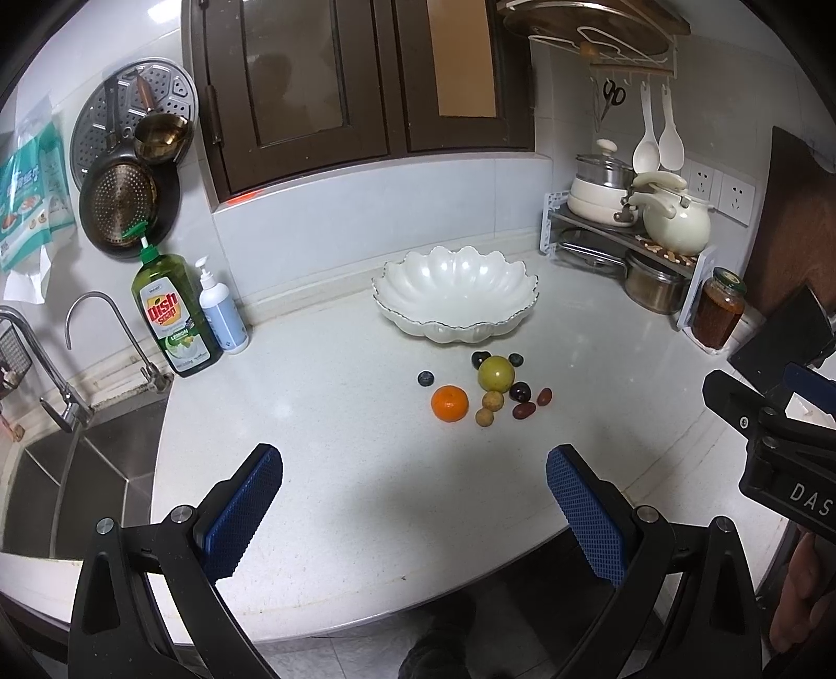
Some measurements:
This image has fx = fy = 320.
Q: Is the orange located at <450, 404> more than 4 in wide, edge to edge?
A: No.
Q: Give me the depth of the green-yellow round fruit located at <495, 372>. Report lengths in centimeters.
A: 39.7 cm.
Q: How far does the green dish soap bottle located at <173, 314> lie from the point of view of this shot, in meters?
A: 0.428 m.
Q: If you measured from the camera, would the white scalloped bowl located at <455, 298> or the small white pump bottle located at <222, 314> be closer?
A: The small white pump bottle.
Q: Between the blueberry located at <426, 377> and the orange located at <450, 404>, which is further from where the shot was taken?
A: The blueberry.
